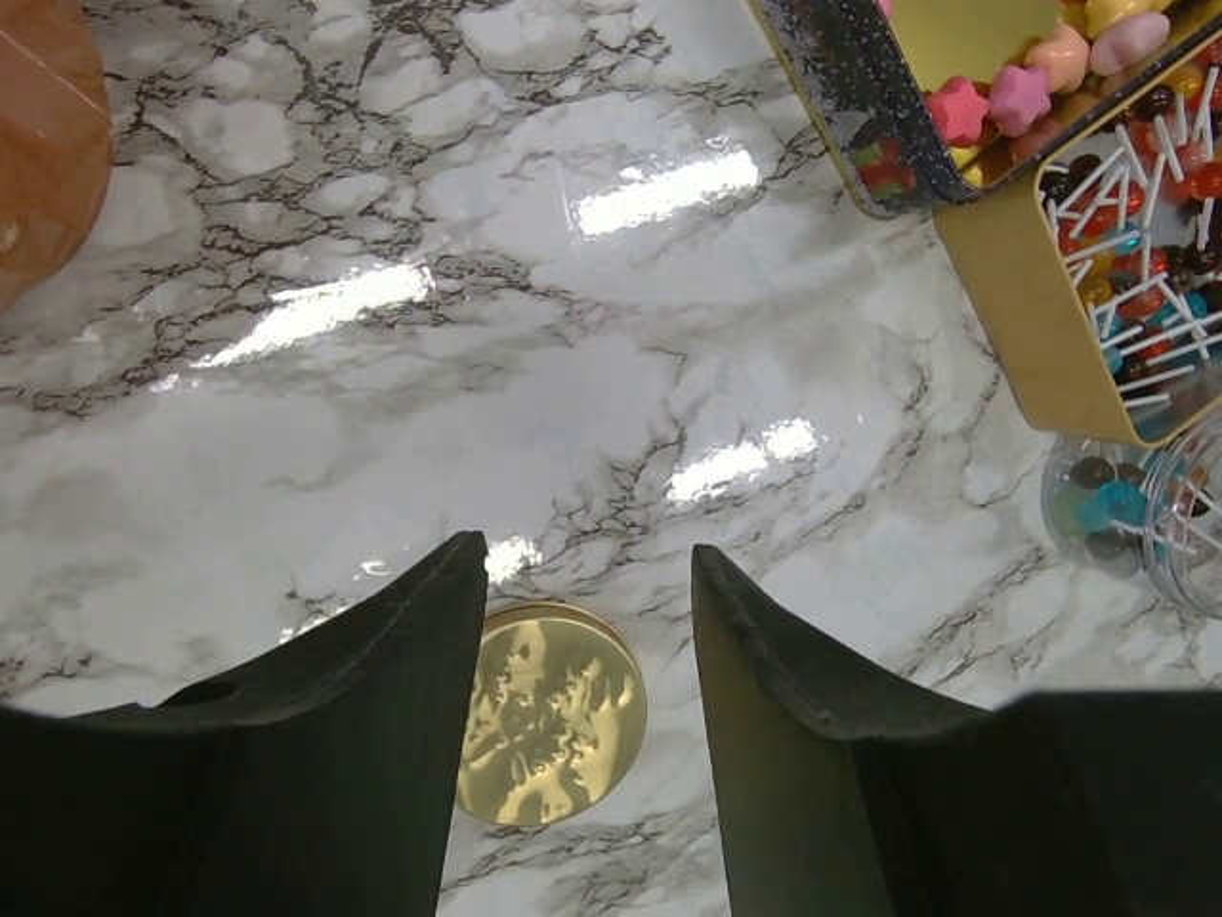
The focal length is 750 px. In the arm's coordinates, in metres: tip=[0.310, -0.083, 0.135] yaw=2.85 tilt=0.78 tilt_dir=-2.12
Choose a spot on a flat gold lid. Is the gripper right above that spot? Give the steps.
Flat gold lid: pixel (554, 717)
Going straight down, the gripper lands at: (516, 479)
Error right in the image: about 0.010 m
Error up in the image: about -0.087 m
Image right, in the arm's axes = (cos(yaw), sin(yaw)) = (cos(2.85), sin(2.85)) = (-0.958, 0.287)
Image up, in the arm's axes = (-sin(yaw), cos(yaw)) = (-0.287, -0.958)
Move = error right * image right + error up * image up = 0.010 * (-0.958, 0.287) + (-0.087) * (-0.287, -0.958) = (0.015, 0.086) m
Goal = tip + move = (0.310, -0.083) + (0.015, 0.086) = (0.325, 0.003) m
Distance to move = sqrt(0.015^2 + 0.086^2) = 0.087 m
Lined up (within 0.02 m)? 0.087 >= 0.02, so no
